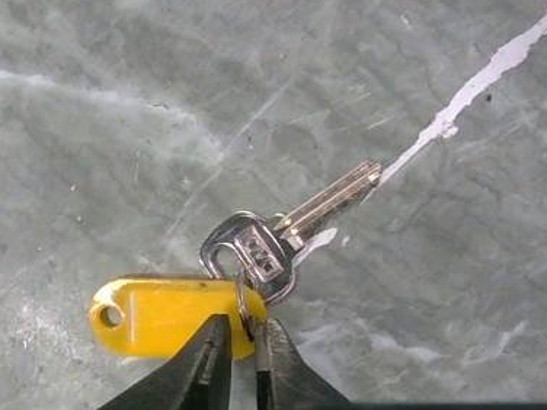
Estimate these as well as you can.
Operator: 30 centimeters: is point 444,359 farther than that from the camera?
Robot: no
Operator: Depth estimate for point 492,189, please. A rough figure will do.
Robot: 15 centimeters
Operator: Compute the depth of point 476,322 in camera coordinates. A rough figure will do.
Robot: 15 centimeters
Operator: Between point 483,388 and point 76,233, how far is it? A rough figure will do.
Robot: 12 centimeters
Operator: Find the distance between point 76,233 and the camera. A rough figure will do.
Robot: 16 centimeters
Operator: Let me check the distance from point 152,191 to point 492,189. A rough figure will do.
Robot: 9 centimeters
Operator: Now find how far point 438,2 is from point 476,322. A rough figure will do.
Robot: 8 centimeters
